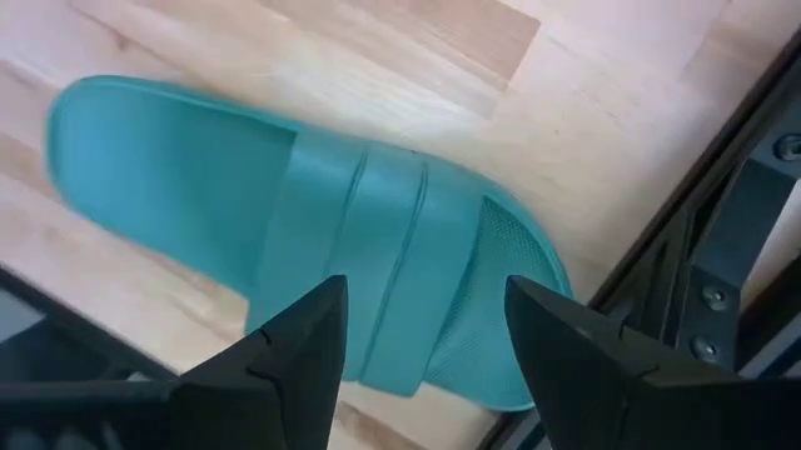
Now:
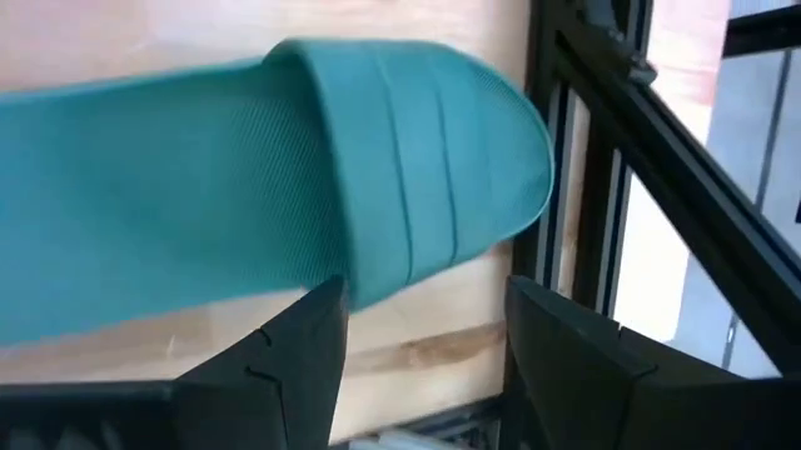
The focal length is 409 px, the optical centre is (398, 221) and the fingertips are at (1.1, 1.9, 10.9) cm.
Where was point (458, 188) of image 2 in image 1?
[395, 299]
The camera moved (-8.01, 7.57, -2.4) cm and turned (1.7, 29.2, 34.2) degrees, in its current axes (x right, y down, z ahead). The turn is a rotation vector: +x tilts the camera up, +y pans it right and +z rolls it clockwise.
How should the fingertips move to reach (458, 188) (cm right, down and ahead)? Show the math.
In image 1: (395, 299)
Lens distortion: small
Corrected for the turn = (395, 299) rotated by (-1.7, -29.2, -34.2) degrees = (237, 373)
Disparity in x = 237 - 458 = -221 px
Pixels from centre = 237 - 398 = -161 px
Depth = (focal length * move right - pixels from centre * move ahead) / disparity = (409 * (-8.01) - (-161) * (-2.4)) / (-221) = (-3276.09 - 386.4) / (-221) = -3662.49 / (-221) = 16.6 cm
Right of the camera = (x - centre x) * depth / focal length = (458 - 398) * 16.6 / 409 = 2.4 cm
Down from the camera = (y - centre y) * depth / focal length = (188 - 221) * 16.6 / 409 = -1.3 cm
From the fingertips = (right, down, depth) - fingertips = (2.4, -1.3, 16.6) - (1.1, 1.9, 10.9) = (1.3, -3.2, 5.7) cm
Between the fingers? no
